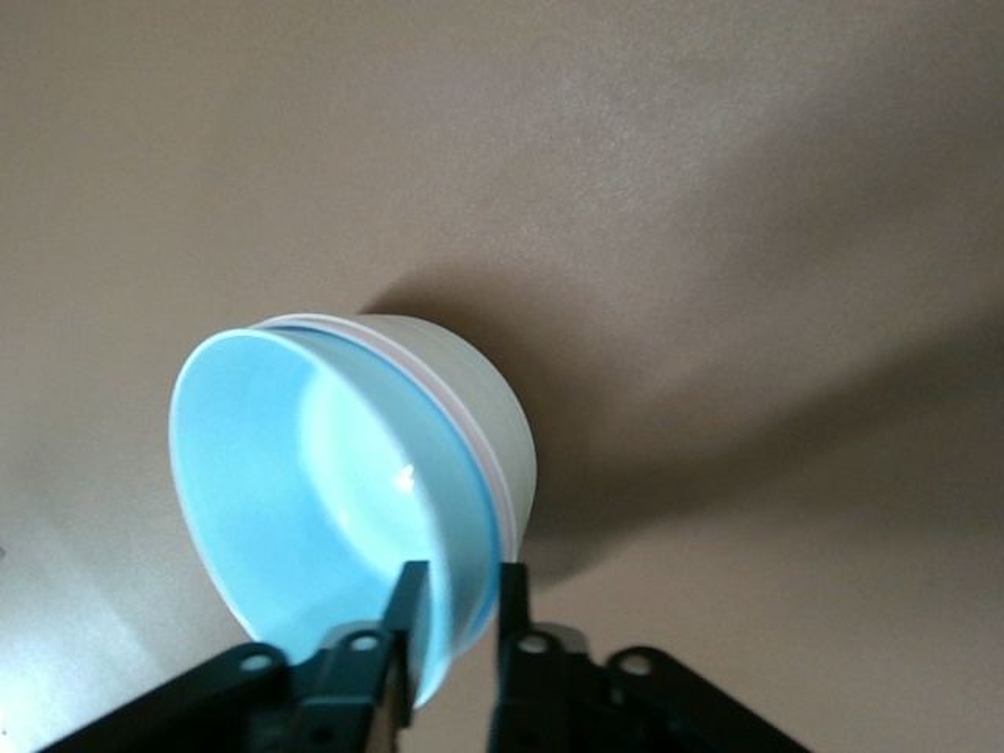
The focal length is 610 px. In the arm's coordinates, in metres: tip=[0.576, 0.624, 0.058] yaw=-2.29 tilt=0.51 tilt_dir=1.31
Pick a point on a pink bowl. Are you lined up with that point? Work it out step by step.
Pink bowl: pixel (479, 446)
Going straight down, the gripper lands at: (466, 599)
Error right in the image ≈ -0.002 m
Error up in the image ≈ 0.040 m
Image right, in the arm's axes = (cos(yaw), sin(yaw)) = (cos(-2.29), sin(-2.29)) = (-0.659, -0.752)
Image up, in the arm's axes = (-sin(yaw), cos(yaw)) = (0.752, -0.659)
Move = error right * image right + error up * image up = -0.002 * (-0.659, -0.752) + 0.040 * (0.752, -0.659) = (0.031, -0.025) m
Goal = tip + move = (0.576, 0.624) + (0.031, -0.025) = (0.607, 0.599) m
Length of the move = sqrt(0.031^2 + (-0.025)^2) = 0.040 m
Lined up (within 0.02 m)? 0.040 >= 0.02, so no
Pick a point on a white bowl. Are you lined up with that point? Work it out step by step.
White bowl: pixel (487, 400)
Going straight down, the gripper lands at: (466, 599)
Error right in the image ≈ -0.010 m (as if seen from straight overhead; perspective puts the point's pixel right of the landing spot)
Error up in the image ≈ 0.045 m
Image right, in the arm's axes = (cos(yaw), sin(yaw)) = (cos(-2.29), sin(-2.29)) = (-0.659, -0.752)
Image up, in the arm's axes = (-sin(yaw), cos(yaw)) = (0.752, -0.659)
Move = error right * image right + error up * image up = -0.010 * (-0.659, -0.752) + 0.045 * (0.752, -0.659) = (0.040, -0.022) m
Goal = tip + move = (0.576, 0.624) + (0.040, -0.022) = (0.616, 0.602) m
Length of the move = sqrt(0.040^2 + (-0.022)^2) = 0.046 m
Lined up (within 0.02 m)? 0.046 >= 0.02, so no
